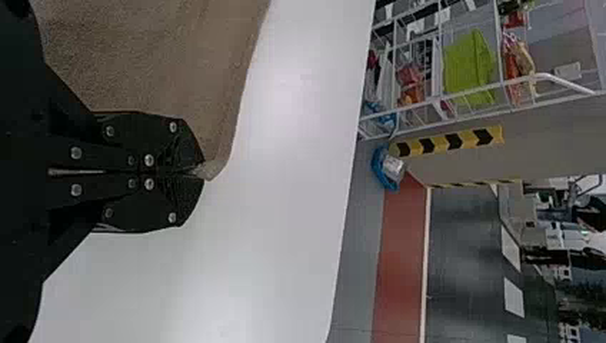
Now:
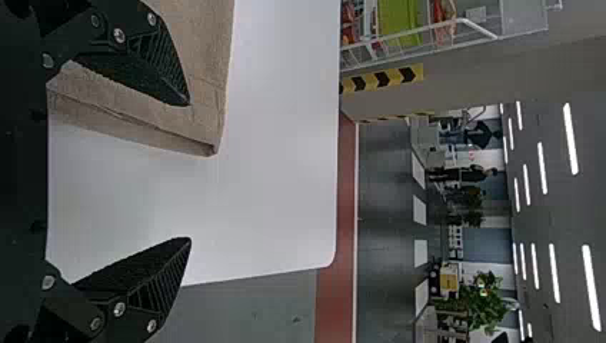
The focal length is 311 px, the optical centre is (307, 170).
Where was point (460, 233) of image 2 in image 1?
[578, 336]
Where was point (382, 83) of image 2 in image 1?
[453, 146]
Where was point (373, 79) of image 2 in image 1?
[443, 141]
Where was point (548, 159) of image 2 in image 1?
out of view
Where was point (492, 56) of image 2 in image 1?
[592, 115]
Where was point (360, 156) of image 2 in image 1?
[433, 225]
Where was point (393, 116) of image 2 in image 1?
[470, 182]
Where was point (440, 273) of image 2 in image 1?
out of view
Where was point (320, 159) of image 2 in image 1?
[316, 214]
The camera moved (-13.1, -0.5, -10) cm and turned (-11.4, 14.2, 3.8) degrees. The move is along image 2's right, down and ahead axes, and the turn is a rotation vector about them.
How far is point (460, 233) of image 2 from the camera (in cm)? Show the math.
In image 1: (578, 336)
Lens distortion: small
With the camera's turn undone = (578, 336) rotated by (11.4, -14.2, -3.8) degrees = (458, 233)
Disparity in x = 458 - 460 = -2 px, too small to triangulate
Depth ≈ 1205.6 cm
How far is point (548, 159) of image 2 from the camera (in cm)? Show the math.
In image 1: out of view, so can't triangulate
Depth ≈ 685.1 cm
